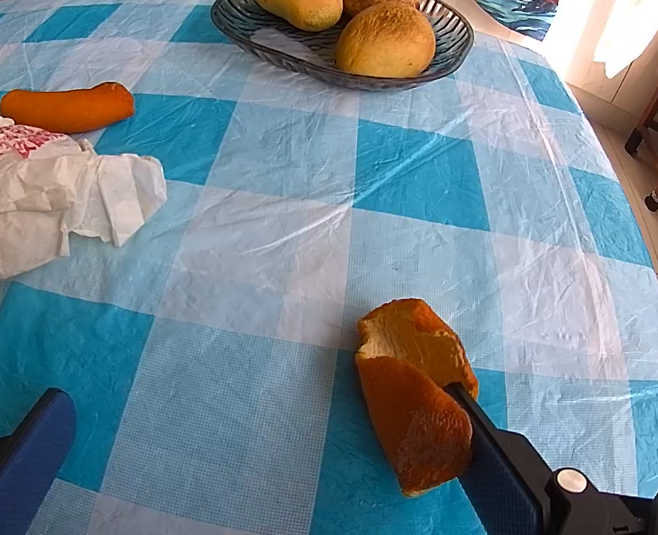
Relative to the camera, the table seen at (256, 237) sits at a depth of 0.15 m.
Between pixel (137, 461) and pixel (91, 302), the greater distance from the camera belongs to pixel (91, 302).
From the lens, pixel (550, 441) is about 0.12 m away.
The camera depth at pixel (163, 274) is 0.13 m.
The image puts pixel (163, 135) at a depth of 0.17 m.
